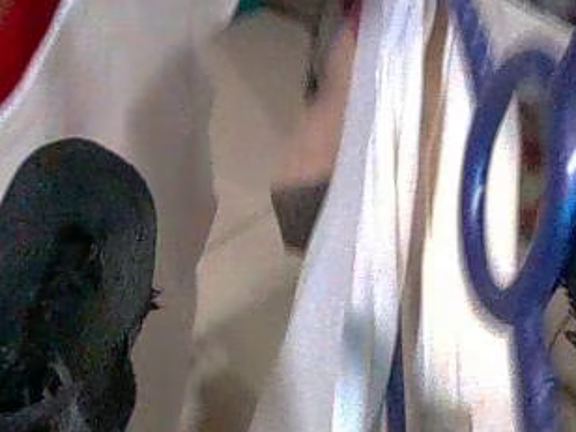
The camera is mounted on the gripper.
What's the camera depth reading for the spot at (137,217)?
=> Close to 9.7 cm.
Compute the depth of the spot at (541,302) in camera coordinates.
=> The spot at (541,302) sits about 10.3 cm away.
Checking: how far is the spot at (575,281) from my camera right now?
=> It's roughly 9.6 cm from the lens.
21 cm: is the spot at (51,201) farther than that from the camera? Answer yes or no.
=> No.
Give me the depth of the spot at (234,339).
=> Looks like 97.1 cm.
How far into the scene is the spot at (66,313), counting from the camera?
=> Estimated at 7.1 cm.
